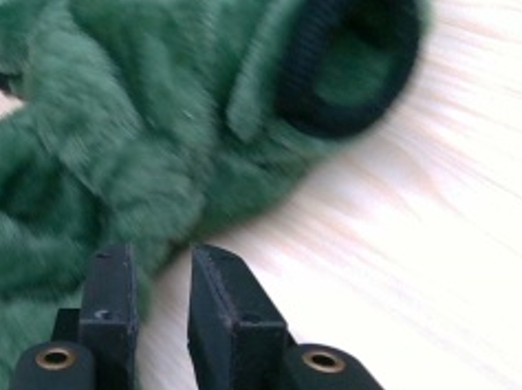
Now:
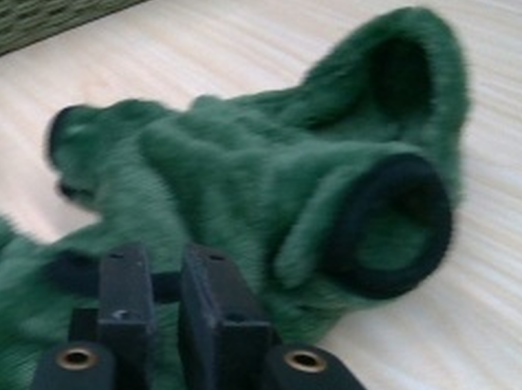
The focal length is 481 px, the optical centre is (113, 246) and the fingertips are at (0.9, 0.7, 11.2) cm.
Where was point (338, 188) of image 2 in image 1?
[288, 9]
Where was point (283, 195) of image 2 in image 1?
[230, 29]
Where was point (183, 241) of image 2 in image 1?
[125, 104]
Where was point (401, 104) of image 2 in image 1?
out of view
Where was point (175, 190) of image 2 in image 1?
[112, 53]
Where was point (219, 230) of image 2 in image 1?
[163, 82]
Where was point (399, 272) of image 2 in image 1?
[364, 105]
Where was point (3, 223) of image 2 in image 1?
out of view
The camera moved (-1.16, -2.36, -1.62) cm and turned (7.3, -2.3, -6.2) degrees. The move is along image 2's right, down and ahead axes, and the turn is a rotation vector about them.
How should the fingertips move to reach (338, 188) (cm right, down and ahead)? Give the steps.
Same point in image 1: (288, 9)
Lens distortion: small
Without the rotation = (288, 9) rotated by (-7.3, 2.3, 6.2) degrees = (321, 98)
Disparity in y = 98 − 188 = -90 px
Pixels from centre = 98 − 246 = -148 px
Depth = (focal length × move down − pixels from centre × move ahead) ÷ disparity = (481 × (-2.36) − (-148) × (-1.62)) ÷ (-90) = (-1135.16 − 239.76) ÷ (-90) = -1374.92 ÷ (-90) = 15.3 cm
Right of the camera = (x − centre x) × depth ÷ focal length = (338 − 113) × 15.3 ÷ 481 = 7.2 cm
Down from the camera = (y − centre y) × depth ÷ focal length = (188 − 246) × 15.3 ÷ 481 = -1.8 cm
From the fingertips = (right, down, depth) − fingertips = (7.2, -1.8, 15.3) − (0.9, 0.7, 11.2) = (6.3, -2.5, 4.1) cm
If I closed now, would that point be between the fingertips? no
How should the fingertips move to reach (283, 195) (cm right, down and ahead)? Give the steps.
Same point in image 1: (230, 29)
Lens distortion: small
Without the rotation = (230, 29) rotated by (-7.3, 2.3, 6.2) degrees = (264, 111)
Disparity in y = 111 − 195 = -84 px
Pixels from centre = 111 − 246 = -135 px
Depth = (focal length × move down − pixels from centre × move ahead) ÷ disparity = (481 × (-2.36) − (-135) × (-1.62)) ÷ (-84) = (-1135.16 − 218.7) ÷ (-84) = -1353.86 ÷ (-84) = 16.1 cm
Right of the camera = (x − centre x) × depth ÷ focal length = (283 − 113) × 16.1 ÷ 481 = 5.7 cm
Down from the camera = (y − centre y) × depth ÷ focal length = (195 − 246) × 16.1 ÷ 481 = -1.7 cm
From the fingertips = (right, down, depth) − fingertips = (5.7, -1.7, 16.1) − (0.9, 0.7, 11.2) = (4.8, -2.4, 4.9) cm
If I closed now, would that point be between the fingertips? no
